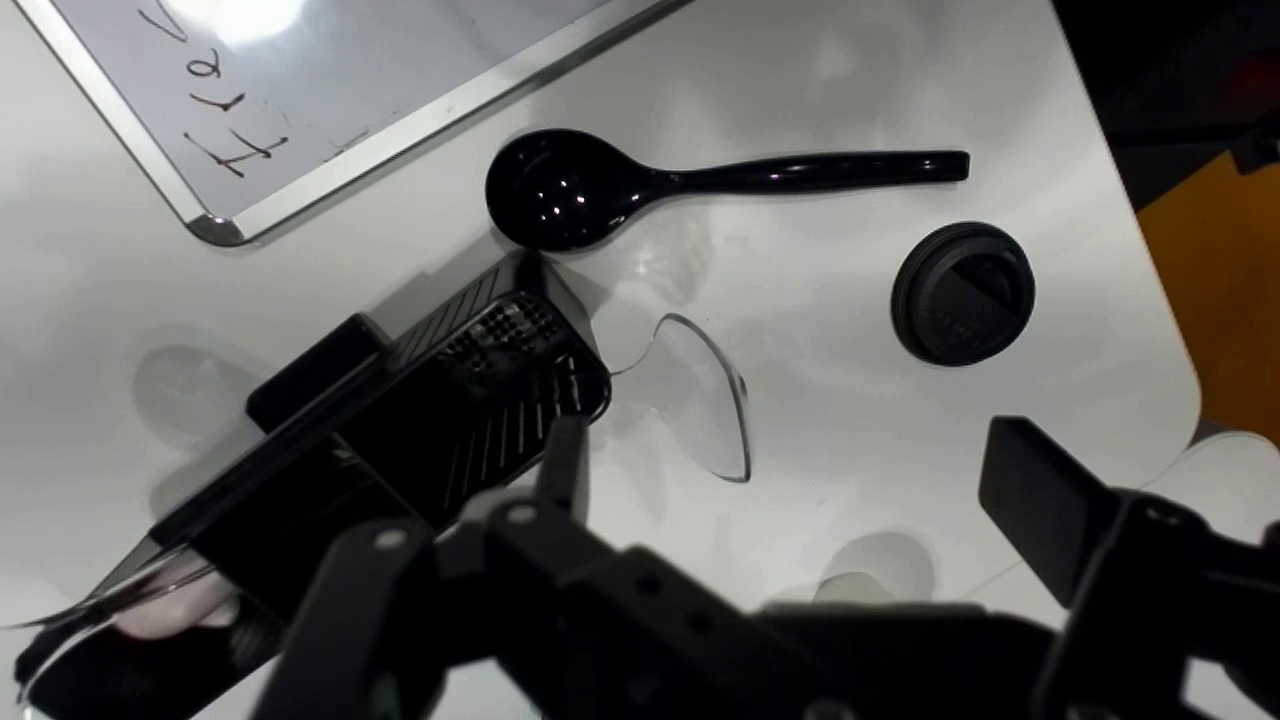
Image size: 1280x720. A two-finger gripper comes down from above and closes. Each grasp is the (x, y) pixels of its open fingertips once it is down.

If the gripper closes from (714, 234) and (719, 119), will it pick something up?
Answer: Yes

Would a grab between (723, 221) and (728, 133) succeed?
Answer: Yes

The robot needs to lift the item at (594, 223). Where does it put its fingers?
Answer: [[681, 123], [692, 237]]

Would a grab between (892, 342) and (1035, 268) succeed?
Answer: Yes

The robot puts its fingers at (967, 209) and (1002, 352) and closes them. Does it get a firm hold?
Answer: Yes

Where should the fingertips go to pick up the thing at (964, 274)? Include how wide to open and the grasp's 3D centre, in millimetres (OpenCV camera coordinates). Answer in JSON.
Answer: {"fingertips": [[924, 369], [996, 217]], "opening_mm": 90, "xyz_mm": [173, -37, 404]}

